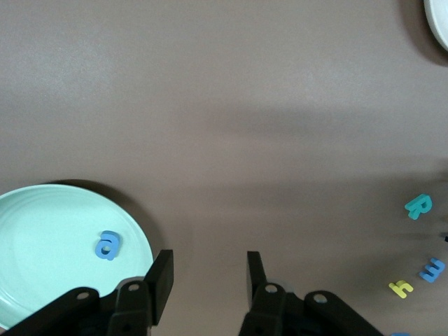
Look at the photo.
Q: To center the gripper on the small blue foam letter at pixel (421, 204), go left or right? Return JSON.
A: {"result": "right"}
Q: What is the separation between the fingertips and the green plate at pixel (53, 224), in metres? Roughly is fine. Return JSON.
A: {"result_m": 0.23}
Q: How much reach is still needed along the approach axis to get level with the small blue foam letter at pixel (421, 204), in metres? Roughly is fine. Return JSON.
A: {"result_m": 0.22}
